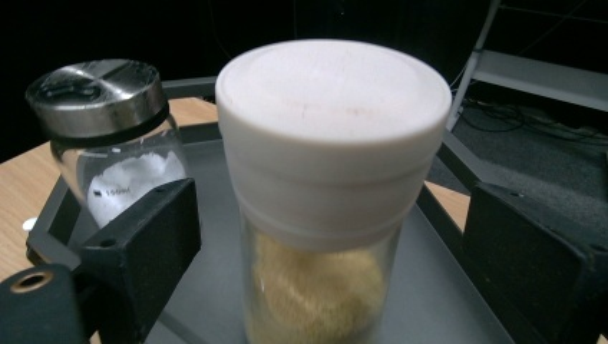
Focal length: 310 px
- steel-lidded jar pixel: 108,135
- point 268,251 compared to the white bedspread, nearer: white bedspread not found
